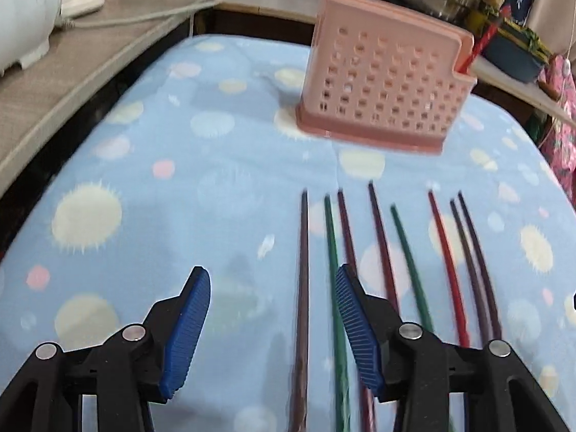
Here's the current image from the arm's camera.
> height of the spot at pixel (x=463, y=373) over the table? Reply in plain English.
The spot at pixel (x=463, y=373) is 0.125 meters above the table.
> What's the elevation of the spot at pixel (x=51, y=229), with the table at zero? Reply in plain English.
The spot at pixel (x=51, y=229) is 0.000 meters above the table.
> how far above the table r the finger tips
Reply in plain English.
The tool tip's height over the table is 0.076 meters.
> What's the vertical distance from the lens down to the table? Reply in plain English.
The lens's height over the table is 0.194 meters.
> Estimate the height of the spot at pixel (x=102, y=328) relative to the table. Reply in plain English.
The spot at pixel (x=102, y=328) is 0.000 meters above the table.
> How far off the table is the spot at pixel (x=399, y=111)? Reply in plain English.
Measured up from the table, the spot at pixel (x=399, y=111) is at 0.046 meters.
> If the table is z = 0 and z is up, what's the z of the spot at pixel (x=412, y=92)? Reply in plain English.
The spot at pixel (x=412, y=92) is 0.072 meters above the table.
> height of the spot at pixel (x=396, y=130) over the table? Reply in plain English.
Relative to the table, the height of the spot at pixel (x=396, y=130) is 0.022 meters.
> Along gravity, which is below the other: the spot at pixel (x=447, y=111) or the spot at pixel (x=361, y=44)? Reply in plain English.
Of the spot at pixel (x=447, y=111) and the spot at pixel (x=361, y=44), the spot at pixel (x=447, y=111) is lower.
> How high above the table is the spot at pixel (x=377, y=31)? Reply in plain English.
Measured up from the table, the spot at pixel (x=377, y=31) is at 0.125 meters.
